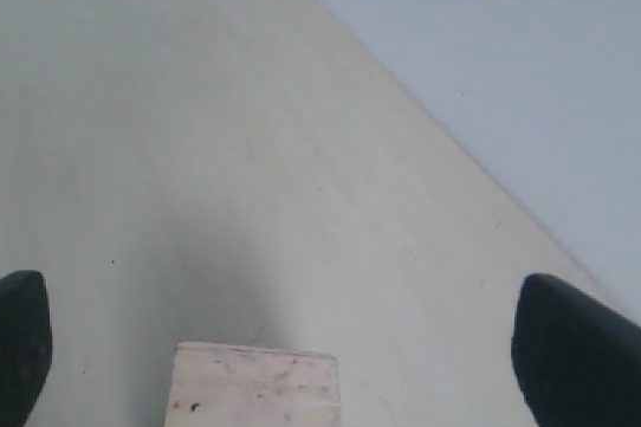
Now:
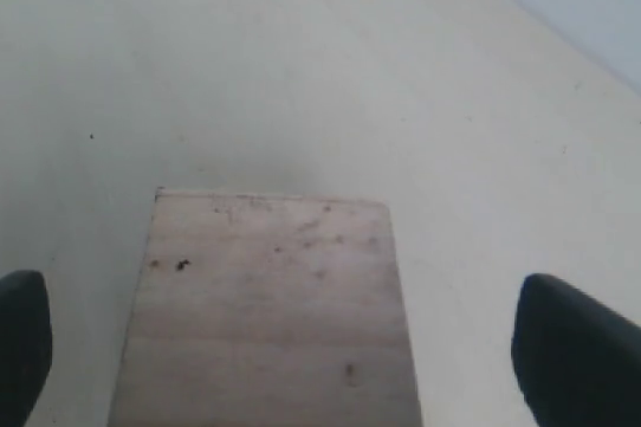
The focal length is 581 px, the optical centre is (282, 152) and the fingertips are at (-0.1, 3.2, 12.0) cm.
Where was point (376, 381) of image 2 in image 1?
out of view
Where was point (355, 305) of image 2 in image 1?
out of view
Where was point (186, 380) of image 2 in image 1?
out of view
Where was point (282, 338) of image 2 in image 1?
out of view
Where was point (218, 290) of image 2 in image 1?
out of view
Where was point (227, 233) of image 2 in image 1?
[225, 381]
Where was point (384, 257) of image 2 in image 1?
[332, 402]
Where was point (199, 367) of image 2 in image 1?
out of view
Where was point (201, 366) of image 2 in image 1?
out of view
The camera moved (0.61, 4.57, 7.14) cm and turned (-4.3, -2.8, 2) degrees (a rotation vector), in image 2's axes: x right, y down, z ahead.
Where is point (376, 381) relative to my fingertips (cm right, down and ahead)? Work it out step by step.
Match in image 1: out of view, so can't triangulate
Depth by eye ≈ 12.0 cm
Right of the camera = (x - centre x) · depth / focal length = (376 - 282) · 12.0 / 581 = 1.9 cm
Down from the camera = (y - centre y) · depth / focal length = (381 - 152) · 12.0 / 581 = 4.7 cm
Offset = (right, down, depth) - fingertips = (1.9, 4.7, 12.0) - (-0.1, 3.2, 12.0) = (2.0, 1.5, 0.0) cm
Between the fingers? maybe
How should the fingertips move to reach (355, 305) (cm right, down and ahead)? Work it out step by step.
Match in image 1: out of view, so can't triangulate
Depth by eye ≈ 13.1 cm
Right of the camera = (x - centre x) · depth / focal length = (355 - 282) · 13.1 / 581 = 1.6 cm
Down from the camera = (y - centre y) · depth / focal length = (305 - 152) · 13.1 / 581 = 3.4 cm
Offset = (right, down, depth) - fingertips = (1.6, 3.4, 13.1) - (-0.1, 3.2, 12.0) = (1.7, 0.2, 1.1) cm
Between the fingers? maybe
